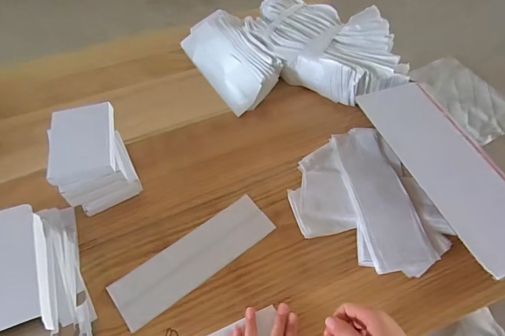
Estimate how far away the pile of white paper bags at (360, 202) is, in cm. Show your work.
Endpoints: (319, 148), (419, 277)
Actual size ≈ 26.2 cm
Size in the image = sqrt((419 - 319)^2 + (277 - 148)^2) = 163 px
Focal length ≈ 360 px
Depth = focal length * actual size / size in the image = 360 * 26.2 / 163 = 57.9 cm
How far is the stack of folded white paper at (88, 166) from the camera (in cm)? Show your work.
Endpoints: (64, 109), (102, 211)
Actual size ≈ 16.6 cm
Size in the image = sqrt((102 - 64)^2 + (211 - 109)^2) = 109 px
Depth = focal length * actual size / size in the image = 360 * 16.6 / 109 = 54.8 cm
